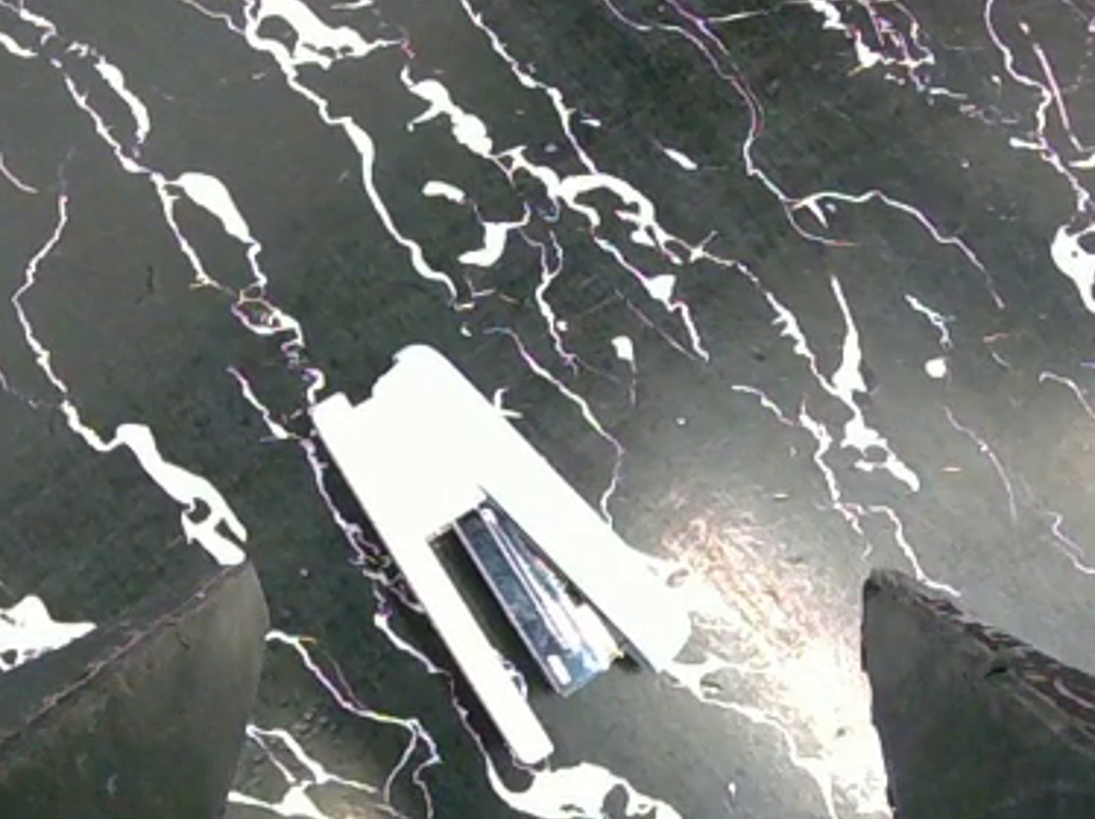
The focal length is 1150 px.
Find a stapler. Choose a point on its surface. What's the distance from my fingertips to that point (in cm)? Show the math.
Where the fingertips would meet: pixel (554, 598), depth: about 14.9 cm
Stapler: pixel (431, 460), depth: about 28.5 cm
Ahead = object depth - fingertip depth = 28.5 - 14.9 = 13.6 cm
Right of the fingertips: about -3.2 cm
Down from the fingertips: about -1.7 cm
Straight-line distance = sqrt(ahead^2 + right^2 + down^2) = sqrt(13.6^2 + (-3.2)^2 + (-1.7)^2) = 14.1 cm
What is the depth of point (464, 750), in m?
0.302
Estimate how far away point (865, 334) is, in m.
0.329
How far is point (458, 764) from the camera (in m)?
0.301
